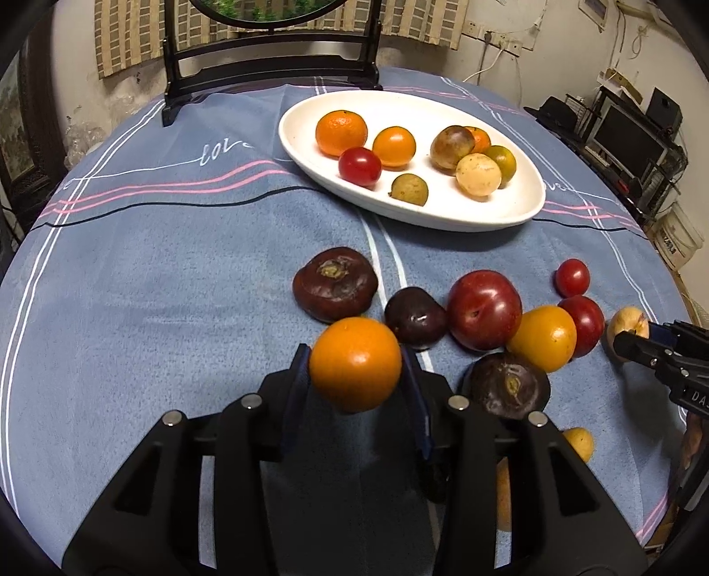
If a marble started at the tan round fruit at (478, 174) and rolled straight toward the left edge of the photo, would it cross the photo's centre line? Yes.
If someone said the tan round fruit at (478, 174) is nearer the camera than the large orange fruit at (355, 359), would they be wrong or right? Wrong.
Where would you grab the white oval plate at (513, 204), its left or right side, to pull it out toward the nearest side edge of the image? Right.
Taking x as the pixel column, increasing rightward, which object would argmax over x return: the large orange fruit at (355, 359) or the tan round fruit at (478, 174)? The tan round fruit.
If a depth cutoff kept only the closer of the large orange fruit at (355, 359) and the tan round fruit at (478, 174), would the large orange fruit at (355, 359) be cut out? No.
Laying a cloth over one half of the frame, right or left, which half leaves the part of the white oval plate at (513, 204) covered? Right.
